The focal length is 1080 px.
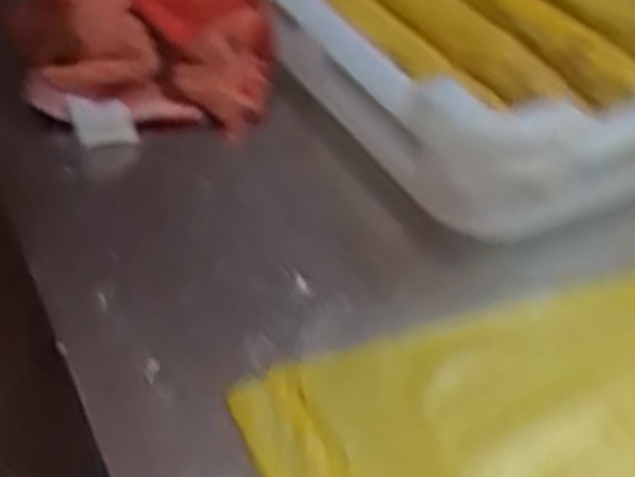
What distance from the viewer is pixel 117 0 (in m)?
0.57

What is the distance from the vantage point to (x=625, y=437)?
0.44 metres

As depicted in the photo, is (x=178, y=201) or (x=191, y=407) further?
(x=178, y=201)

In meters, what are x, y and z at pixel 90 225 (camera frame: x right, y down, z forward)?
(-0.110, -0.007, 0.520)

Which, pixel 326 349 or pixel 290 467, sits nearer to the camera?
pixel 290 467

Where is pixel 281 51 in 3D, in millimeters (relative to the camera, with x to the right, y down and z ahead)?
(-20, -102, 597)

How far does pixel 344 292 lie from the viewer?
49.4cm

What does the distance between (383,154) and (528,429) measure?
16.7 centimetres

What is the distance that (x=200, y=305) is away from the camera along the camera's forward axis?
0.49 metres

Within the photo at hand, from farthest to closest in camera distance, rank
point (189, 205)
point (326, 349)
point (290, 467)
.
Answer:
1. point (189, 205)
2. point (326, 349)
3. point (290, 467)

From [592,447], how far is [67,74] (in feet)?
1.05

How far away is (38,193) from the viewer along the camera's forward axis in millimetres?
537

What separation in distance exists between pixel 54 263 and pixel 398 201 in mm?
171

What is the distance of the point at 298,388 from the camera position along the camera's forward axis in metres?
0.45

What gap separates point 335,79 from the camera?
0.56 m

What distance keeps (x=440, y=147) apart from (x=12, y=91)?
0.776 ft

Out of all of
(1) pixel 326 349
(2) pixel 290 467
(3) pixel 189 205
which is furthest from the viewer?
(3) pixel 189 205

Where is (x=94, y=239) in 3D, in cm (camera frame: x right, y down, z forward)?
(-10.7, 0.1, 51.2)

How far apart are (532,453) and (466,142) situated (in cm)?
14.0

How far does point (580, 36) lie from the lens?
1.923 feet

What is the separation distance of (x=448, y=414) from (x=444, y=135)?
5.13 inches

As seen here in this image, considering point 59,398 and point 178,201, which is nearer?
point 59,398

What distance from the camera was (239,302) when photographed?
1.605 ft
